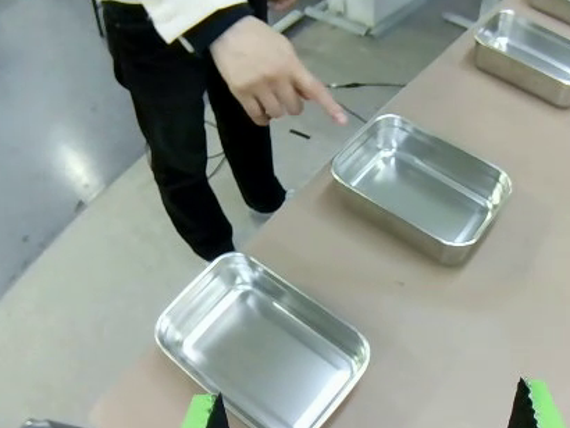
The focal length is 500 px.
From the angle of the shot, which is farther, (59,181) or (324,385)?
(59,181)

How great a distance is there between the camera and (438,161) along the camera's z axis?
1.933ft

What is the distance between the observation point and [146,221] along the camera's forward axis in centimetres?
178.3

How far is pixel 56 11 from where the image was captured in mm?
2885

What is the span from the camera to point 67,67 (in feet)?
8.00

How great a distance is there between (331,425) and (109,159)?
1769 mm

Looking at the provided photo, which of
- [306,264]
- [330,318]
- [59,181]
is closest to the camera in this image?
[330,318]

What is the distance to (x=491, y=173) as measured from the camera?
542mm

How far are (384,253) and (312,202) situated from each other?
0.11 m

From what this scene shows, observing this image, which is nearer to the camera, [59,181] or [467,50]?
[467,50]

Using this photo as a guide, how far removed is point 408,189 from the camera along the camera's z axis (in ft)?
1.95

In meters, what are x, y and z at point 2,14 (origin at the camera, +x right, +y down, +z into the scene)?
(-2.057, -1.478, 3.062)

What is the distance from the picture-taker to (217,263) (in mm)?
496

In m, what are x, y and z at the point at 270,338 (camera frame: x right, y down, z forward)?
(-0.016, 0.125, 0.500)

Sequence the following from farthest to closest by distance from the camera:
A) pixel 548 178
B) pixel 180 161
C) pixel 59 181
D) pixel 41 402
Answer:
pixel 59 181
pixel 41 402
pixel 180 161
pixel 548 178

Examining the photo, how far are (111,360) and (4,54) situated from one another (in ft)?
7.28

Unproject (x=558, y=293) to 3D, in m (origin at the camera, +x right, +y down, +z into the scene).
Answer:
(0.299, 0.083, 0.491)

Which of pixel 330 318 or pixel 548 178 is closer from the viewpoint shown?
pixel 330 318

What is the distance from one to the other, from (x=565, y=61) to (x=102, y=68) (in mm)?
2205

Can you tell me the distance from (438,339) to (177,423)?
0.28 metres

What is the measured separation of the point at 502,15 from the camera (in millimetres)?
731

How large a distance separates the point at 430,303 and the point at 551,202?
218 mm

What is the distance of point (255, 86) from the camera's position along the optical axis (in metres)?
0.56
